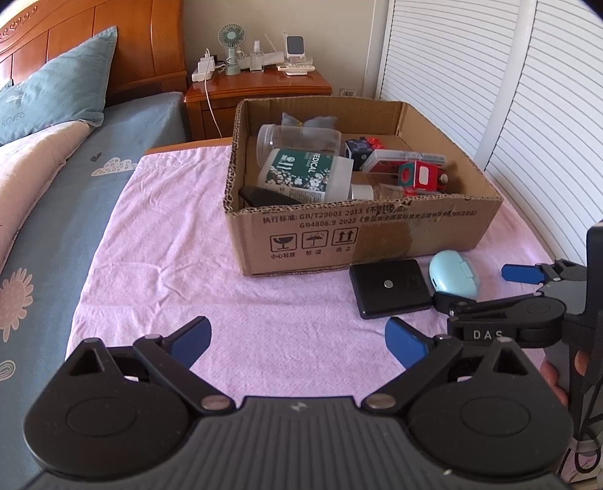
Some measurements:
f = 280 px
Roughly how far is the surface at 345,155 from the surface at 89,106 in the actual scene in centimeters?
=> About 83.8 centimeters
Does the gap between the lens and the surface at 164,240 exceed 60 centimeters? True or false?
=> False
Based on this photo, what's the distance between the surface at 421,273 and the surface at 257,437 in centimeters?
=> About 22.9 centimeters
At what distance from the camera does the surface at 257,437 appear in centimeters?
=> About 4.8 centimeters
please estimate depth for the surface at 421,273
Measure in centimeters.
=> About 24.1 centimeters
How much distance lies between the surface at 414,191 and the surface at 164,240, point to point in centimeters?
=> About 25.2 centimeters
Need to know how much deeper the surface at 89,106 is than the surface at 345,155. Measure in centimeters.
=> About 27.5 centimeters
